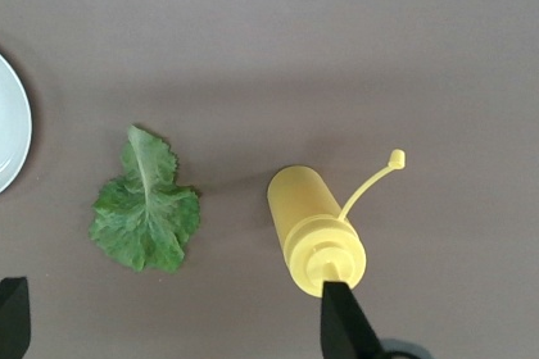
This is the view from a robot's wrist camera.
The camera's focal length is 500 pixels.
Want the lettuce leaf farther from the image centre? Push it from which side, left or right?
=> right
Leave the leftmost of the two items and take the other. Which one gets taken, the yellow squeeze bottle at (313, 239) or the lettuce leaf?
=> the yellow squeeze bottle
